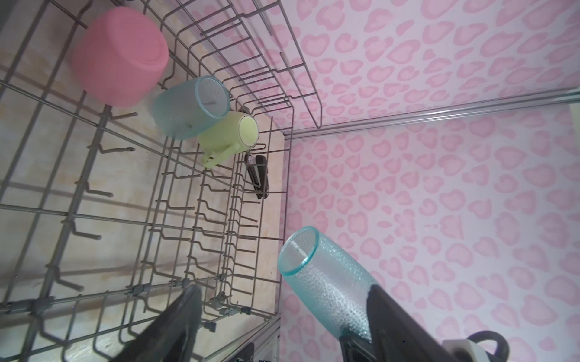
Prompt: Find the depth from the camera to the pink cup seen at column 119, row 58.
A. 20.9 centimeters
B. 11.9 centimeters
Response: A.

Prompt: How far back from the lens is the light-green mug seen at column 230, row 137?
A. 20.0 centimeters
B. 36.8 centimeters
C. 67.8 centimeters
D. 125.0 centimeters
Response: B.

